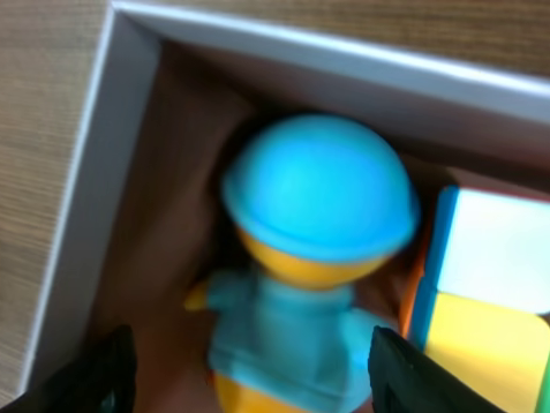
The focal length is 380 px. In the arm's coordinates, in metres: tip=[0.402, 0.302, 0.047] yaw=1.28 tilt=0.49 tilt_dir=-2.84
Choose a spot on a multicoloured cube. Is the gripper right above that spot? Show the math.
Multicoloured cube: at (504, 286)
Going straight down, the gripper lands at: (275, 318)
Gap right in the picture: about 0.057 m
Gap up in the picture: about 0.017 m
Picture right, in the arm's axes = (cos(yaw), sin(yaw)) = (cos(1.28), sin(1.28)) = (0.287, 0.958)
Picture up, in the arm's axes = (-sin(yaw), cos(yaw)) = (-0.958, 0.287)
Move = gap right * picture right + gap up * picture up = 0.057 * (0.287, 0.958) + 0.017 * (-0.958, 0.287) = (0.000, 0.059) m
Goal = tip + move = (0.402, 0.302) + (0.000, 0.059) = (0.402, 0.361) m
Distance to move = sqrt(0.000^2 + 0.059^2) = 0.059 m
Lined up (within 0.02 m)? 0.059 >= 0.02, so no
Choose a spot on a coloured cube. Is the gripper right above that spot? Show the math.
Coloured cube: at (504, 242)
Going straight down, the gripper lands at: (275, 318)
Gap right in the picture: about 0.057 m
Gap up in the picture: about 0.026 m
Picture right, in the arm's axes = (cos(yaw), sin(yaw)) = (cos(1.28), sin(1.28)) = (0.287, 0.958)
Picture up, in the arm's axes = (-sin(yaw), cos(yaw)) = (-0.958, 0.287)
Move = gap right * picture right + gap up * picture up = 0.057 * (0.287, 0.958) + 0.026 * (-0.958, 0.287) = (-0.009, 0.062) m
Goal = tip + move = (0.402, 0.302) + (-0.009, 0.062) = (0.393, 0.364) m
Distance to move = sqrt((-0.009)^2 + 0.062^2) = 0.063 m
Lined up (within 0.02 m)? 0.063 >= 0.02, so no
